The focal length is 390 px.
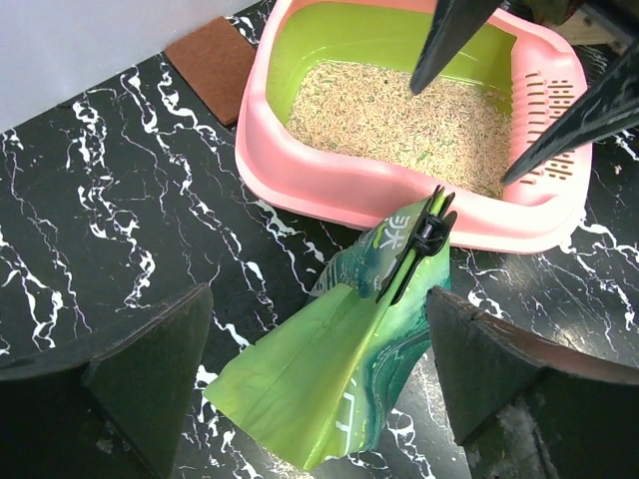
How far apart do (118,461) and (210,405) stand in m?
0.351

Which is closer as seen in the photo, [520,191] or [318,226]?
[520,191]

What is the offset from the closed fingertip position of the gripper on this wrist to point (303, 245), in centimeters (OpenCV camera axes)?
(-1.9, -1.6, 30.7)

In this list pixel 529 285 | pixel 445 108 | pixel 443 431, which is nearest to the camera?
pixel 443 431

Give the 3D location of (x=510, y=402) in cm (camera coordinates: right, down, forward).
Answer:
(4.0, 3.4, 8.2)

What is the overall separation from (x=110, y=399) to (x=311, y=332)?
197mm

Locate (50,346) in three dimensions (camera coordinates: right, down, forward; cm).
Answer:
(-29.6, 11.3, 42.1)

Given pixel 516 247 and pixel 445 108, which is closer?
pixel 516 247

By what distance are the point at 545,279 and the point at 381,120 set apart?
27.3cm

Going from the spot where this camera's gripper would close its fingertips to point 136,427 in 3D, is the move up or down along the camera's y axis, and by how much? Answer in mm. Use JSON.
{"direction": "down", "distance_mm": 24}

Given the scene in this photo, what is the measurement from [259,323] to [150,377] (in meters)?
0.338

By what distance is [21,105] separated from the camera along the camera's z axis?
0.485m

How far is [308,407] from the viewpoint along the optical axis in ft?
0.720

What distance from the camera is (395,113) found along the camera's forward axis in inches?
19.40

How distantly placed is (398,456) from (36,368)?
1.316 feet

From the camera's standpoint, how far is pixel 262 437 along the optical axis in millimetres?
217

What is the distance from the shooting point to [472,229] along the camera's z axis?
0.365 metres

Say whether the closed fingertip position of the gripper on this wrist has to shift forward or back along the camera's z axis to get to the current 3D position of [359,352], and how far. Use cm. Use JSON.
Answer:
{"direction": "forward", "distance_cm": 7.8}

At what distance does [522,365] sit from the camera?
79mm

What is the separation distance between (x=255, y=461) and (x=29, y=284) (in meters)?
0.323

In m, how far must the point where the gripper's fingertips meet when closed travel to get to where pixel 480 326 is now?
0.065

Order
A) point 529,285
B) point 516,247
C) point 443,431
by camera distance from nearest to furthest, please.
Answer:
point 516,247 → point 443,431 → point 529,285

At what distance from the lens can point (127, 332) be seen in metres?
0.092

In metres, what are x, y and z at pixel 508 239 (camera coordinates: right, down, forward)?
(0.179, -0.004, 0.370)

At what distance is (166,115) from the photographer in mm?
507

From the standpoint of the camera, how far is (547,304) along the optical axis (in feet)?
1.432

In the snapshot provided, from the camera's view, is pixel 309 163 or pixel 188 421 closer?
pixel 309 163
